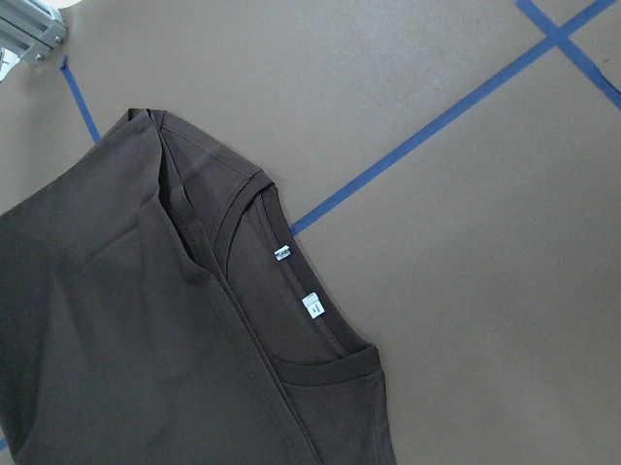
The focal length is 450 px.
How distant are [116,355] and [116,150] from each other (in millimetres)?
216

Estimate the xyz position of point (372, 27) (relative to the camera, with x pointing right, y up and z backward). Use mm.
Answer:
(54, 182, -402)

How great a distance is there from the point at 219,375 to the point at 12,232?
0.326 m

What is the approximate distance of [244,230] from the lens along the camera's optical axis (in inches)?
16.31

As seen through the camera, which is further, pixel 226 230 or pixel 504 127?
pixel 226 230

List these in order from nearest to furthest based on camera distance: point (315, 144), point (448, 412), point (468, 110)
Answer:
point (448, 412)
point (468, 110)
point (315, 144)

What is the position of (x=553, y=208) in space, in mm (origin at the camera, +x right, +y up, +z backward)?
(175, 16, -325)

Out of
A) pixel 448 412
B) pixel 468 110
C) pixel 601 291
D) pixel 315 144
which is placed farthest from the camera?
pixel 315 144

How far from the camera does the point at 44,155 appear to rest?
528 millimetres

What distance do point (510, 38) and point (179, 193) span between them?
1.065 feet

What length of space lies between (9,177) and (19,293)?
14.6 centimetres

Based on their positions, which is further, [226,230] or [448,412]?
[226,230]

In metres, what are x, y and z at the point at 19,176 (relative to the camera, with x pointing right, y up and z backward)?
(-0.350, 0.065, -0.537)

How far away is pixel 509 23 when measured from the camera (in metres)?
0.358

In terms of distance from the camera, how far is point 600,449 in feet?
0.954

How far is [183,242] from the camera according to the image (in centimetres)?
43.5

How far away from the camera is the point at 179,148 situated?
0.457 metres

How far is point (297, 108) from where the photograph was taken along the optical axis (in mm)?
415

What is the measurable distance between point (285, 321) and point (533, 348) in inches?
7.53

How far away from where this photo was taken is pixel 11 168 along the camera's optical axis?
54.6 cm

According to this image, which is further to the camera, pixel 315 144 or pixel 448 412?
pixel 315 144

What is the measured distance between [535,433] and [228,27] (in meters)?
0.449

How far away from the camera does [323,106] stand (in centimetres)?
40.6
